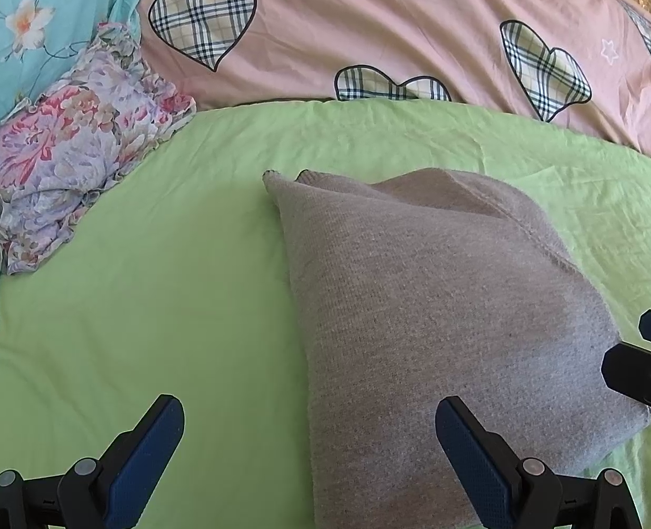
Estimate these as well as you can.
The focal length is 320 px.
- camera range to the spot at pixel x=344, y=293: 17 cm.
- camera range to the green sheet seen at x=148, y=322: 23 cm.
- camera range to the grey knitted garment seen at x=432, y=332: 15 cm.
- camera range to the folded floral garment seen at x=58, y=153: 31 cm.
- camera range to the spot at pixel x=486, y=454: 7 cm.
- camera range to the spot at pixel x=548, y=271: 19 cm.
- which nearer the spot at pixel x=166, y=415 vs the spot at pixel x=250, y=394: The spot at pixel x=166, y=415.
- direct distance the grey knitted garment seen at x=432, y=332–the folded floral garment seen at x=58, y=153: 48 cm.
